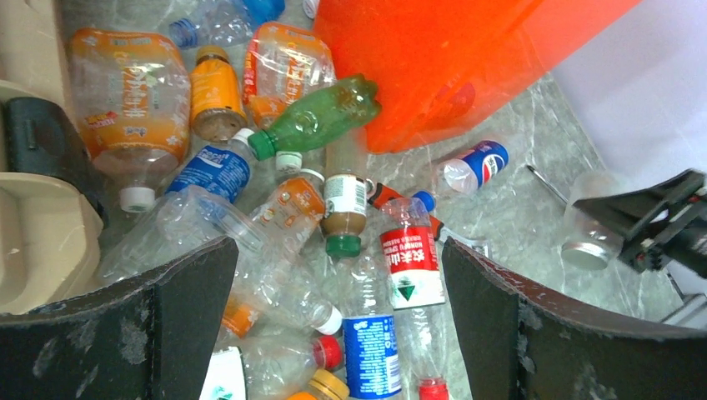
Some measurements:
Aligning the TCP with the blue label seen at (369, 331) requires a shift to the right.
Along where the gripper points, the separation between its tips and the red cap seen at (328, 349) is 0.036 metres.
The left/right displacement of the red cap seen at (328, 349) relative to the tool tip is 0.020 metres to the left.
Ignoring sideways offset, the green cap seen at (342, 245) is ahead of the fingertips along the tool axis by 0.138 metres.
Moving straight along its axis, the tool tip reaches the level of the blue label seen at (369, 331) after 0.049 metres.
